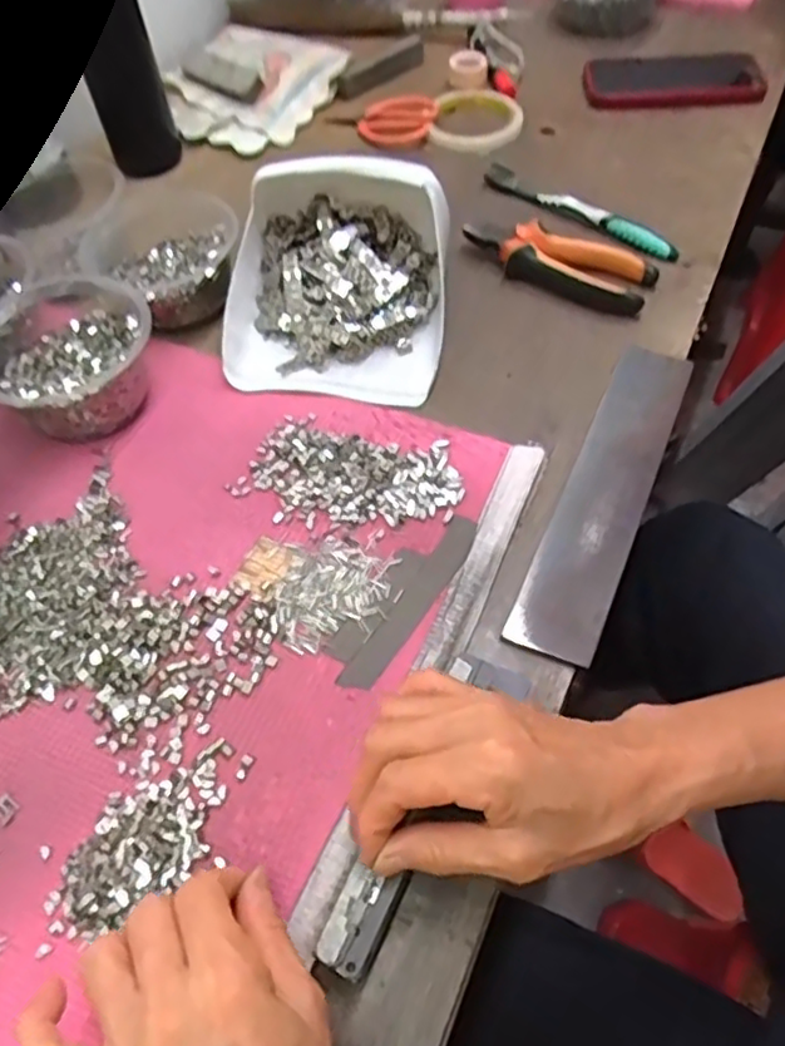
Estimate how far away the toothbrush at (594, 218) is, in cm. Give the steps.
Edges: (486, 172), (679, 255)
Physical span across the view ≈ 17.6 cm
Span in the image = √((679 − 486)² + (255 − 172)²) = 210 px
Focal length ≈ 740 px
Distance = focal length × physical span / span in the image = 740 × 17.6 / 210 = 62.0 cm
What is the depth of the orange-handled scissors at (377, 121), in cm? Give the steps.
Edges: (331, 120), (436, 101)
Physical span across the view ≈ 10.4 cm
Span in the image = √((436 − 331)² + (120 − 101)²) = 107 px
Distance = focal length × physical span / span in the image = 740 × 10.4 / 107 = 71.9 cm
